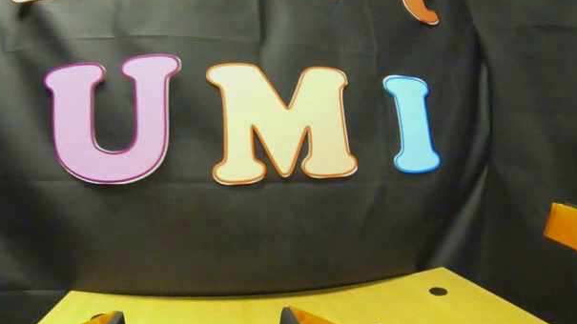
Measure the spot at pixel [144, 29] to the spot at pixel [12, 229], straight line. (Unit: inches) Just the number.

24.8

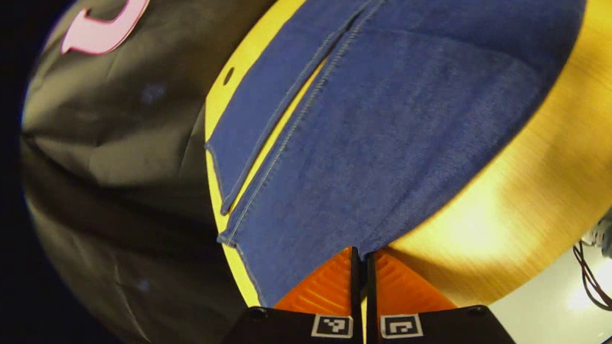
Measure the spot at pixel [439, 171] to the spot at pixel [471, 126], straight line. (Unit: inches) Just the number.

1.4

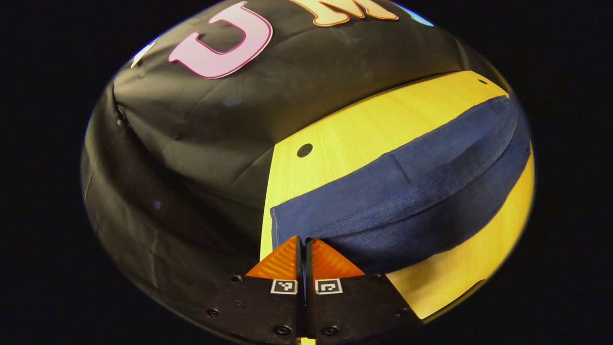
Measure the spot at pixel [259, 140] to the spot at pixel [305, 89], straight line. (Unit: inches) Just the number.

11.1

